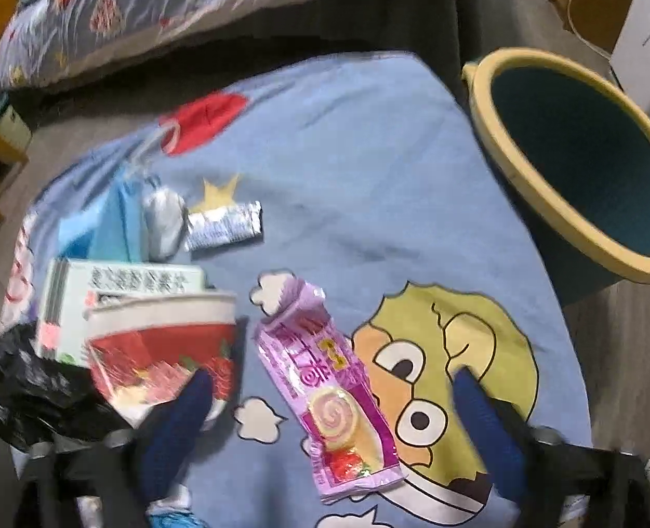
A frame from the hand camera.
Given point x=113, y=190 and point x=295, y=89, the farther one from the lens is point x=295, y=89.
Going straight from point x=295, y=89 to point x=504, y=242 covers 221 mm.
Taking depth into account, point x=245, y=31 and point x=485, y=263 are 602 mm apart.
